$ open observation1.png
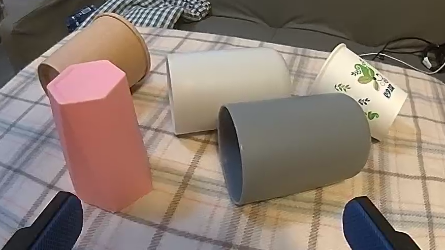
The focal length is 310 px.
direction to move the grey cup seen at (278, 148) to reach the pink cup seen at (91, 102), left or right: left
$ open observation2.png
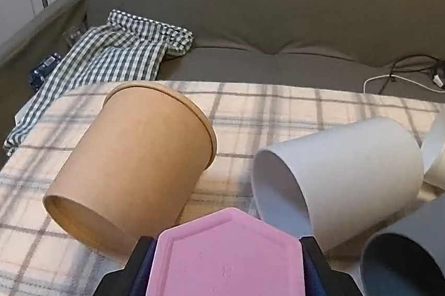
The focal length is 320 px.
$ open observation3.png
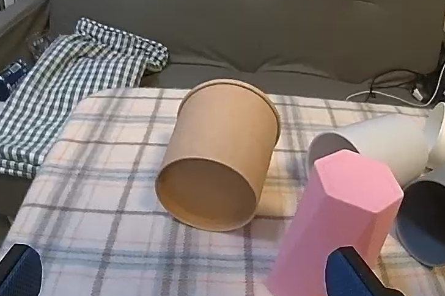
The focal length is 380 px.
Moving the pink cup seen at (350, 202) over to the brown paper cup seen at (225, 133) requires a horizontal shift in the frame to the left.
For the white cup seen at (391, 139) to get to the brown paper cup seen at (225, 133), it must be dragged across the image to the left.
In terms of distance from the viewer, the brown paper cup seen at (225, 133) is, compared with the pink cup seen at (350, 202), farther.
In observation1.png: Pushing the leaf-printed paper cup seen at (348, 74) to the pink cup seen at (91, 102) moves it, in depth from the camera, closer
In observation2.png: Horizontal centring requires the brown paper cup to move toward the right.
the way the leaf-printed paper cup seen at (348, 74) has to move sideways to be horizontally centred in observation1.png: left.
